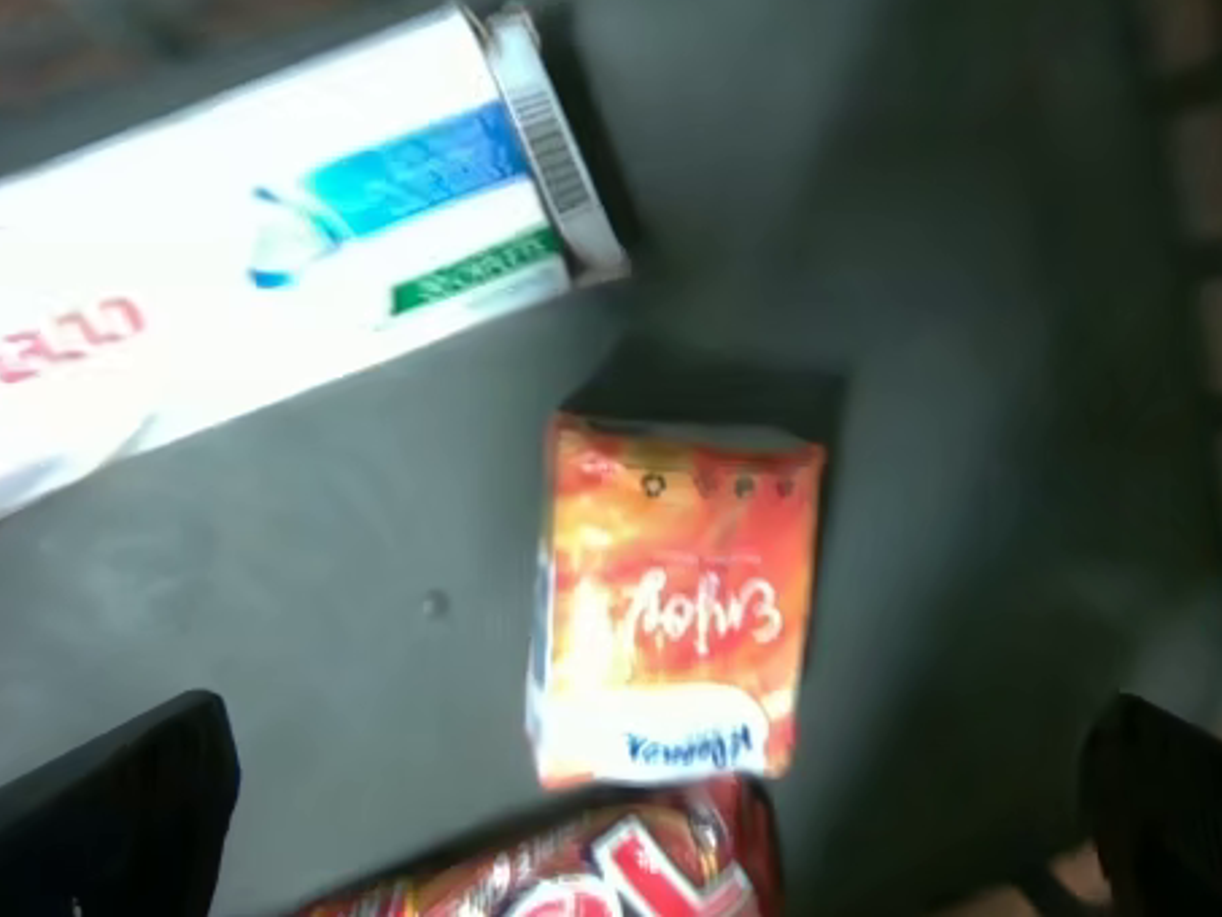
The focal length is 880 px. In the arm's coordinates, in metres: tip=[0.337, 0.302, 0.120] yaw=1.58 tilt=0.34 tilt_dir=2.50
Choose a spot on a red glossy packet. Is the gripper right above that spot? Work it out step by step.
Red glossy packet: at (565, 875)
Spot straight below the gripper: (563, 540)
Gap right in the image ≈ 0.000 m
Gap up in the image ≈ -0.082 m
Image right, in the arm's axes = (cos(yaw), sin(yaw)) = (cos(1.58), sin(1.58)) = (-0.009, 1.000)
Image up, in the arm's axes = (-sin(yaw), cos(yaw)) = (-1.000, -0.009)
Move = gap right × image right + gap up × image up = 0.000 × (-0.009, 1.000) + (-0.082) × (-1.000, -0.009) = (0.082, 0.001) m
New position = tip + move = (0.337, 0.302) + (0.082, 0.001) = (0.419, 0.303) m
Length of the move = √(0.082² + 0.001²) = 0.082 m
Lined up (within 0.02 m)? 0.082 ≥ 0.02, so no
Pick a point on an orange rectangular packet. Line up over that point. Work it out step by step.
Orange rectangular packet: at (678, 594)
Spot straight below the gripper: (563, 540)
Gap right in the image ≈ 0.022 m
Gap up in the image ≈ -0.011 m
Image right, in the arm's axes = (cos(yaw), sin(yaw)) = (cos(1.58), sin(1.58)) = (-0.009, 1.000)
Image up, in the arm's axes = (-sin(yaw), cos(yaw)) = (-1.000, -0.009)
Move = gap right × image right + gap up × image up = 0.022 × (-0.009, 1.000) + (-0.011) × (-1.000, -0.009) = (0.011, 0.022) m
New position = tip + move = (0.337, 0.302) + (0.011, 0.022) = (0.348, 0.324) m
Length of the move = √(0.011² + 0.022²) = 0.025 m
Lined up to begin with (within 0.02 m)? 0.025 ≥ 0.02, so no
